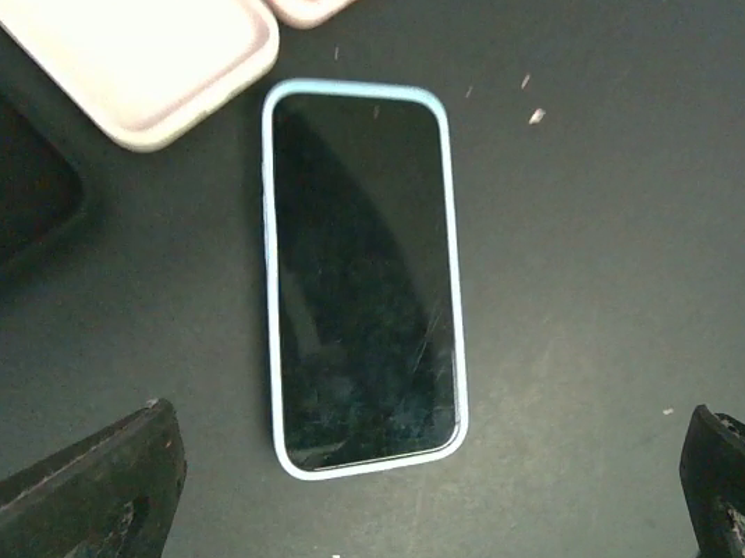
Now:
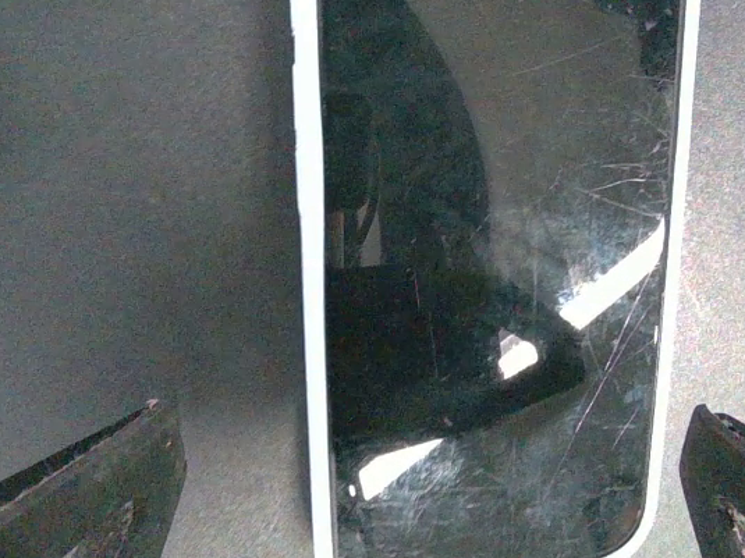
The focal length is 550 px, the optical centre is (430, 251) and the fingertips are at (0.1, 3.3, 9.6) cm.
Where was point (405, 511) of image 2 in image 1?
[322, 415]
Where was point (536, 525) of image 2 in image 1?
[397, 427]
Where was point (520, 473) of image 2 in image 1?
[384, 396]
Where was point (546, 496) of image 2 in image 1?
[400, 410]
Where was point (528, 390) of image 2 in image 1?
[384, 348]
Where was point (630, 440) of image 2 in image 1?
[445, 379]
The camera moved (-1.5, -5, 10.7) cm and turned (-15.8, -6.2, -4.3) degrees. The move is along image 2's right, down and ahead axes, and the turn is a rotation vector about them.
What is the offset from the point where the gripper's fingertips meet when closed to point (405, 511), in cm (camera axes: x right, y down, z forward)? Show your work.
In image 1: (322, 415)
Lens distortion: small
With the camera's turn undone = (322, 415) rotated by (15.8, 6.2, 4.3) degrees = (380, 252)
Disparity in y = 252 - 511 = -259 px
Pixels from centre = 252 - 251 = 1 px
Depth = (focal length * move down - pixels from centre * move ahead) / disparity = (550 * (-5) - 1 * 10.7) / (-259) = (-2750 - 10.7) / (-259) = -2760.7 / (-259) = 10.7 cm
Right of the camera = (x - centre x) * depth / focal length = (405 - 430) * 10.7 / 550 = -0.5 cm
Down from the camera = (y - centre y) * depth / focal length = (511 - 251) * 10.7 / 550 = 5.1 cm
Offset = (right, down, depth) - fingertips = (-0.5, 5.1, 10.7) - (0.1, 3.3, 9.6) = (-0.6, 1.8, 1.1) cm
Between the fingers? no
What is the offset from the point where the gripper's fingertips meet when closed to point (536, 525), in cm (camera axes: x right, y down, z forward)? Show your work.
In image 1: (397, 427)
Lens distortion: small
With the camera's turn undone = (397, 427) rotated by (15.8, 6.2, 4.3) degrees = (450, 269)
Disparity in y = 269 - 525 = -256 px
Pixels from centre = 269 - 251 = 18 px
Depth = (focal length * move down - pixels from centre * move ahead) / disparity = (550 * (-5) - 18 * 10.7) / (-256) = (-2750 - 192.6) / (-256) = -2942.6 / (-256) = 11.5 cm
Right of the camera = (x - centre x) * depth / focal length = (536 - 430) * 11.5 / 550 = 2.2 cm
Down from the camera = (y - centre y) * depth / focal length = (525 - 251) * 11.5 / 550 = 5.7 cm
Offset = (right, down, depth) - fingertips = (2.2, 5.7, 11.5) - (0.1, 3.3, 9.6) = (2.1, 2.4, 1.9) cm
Between the fingers? no
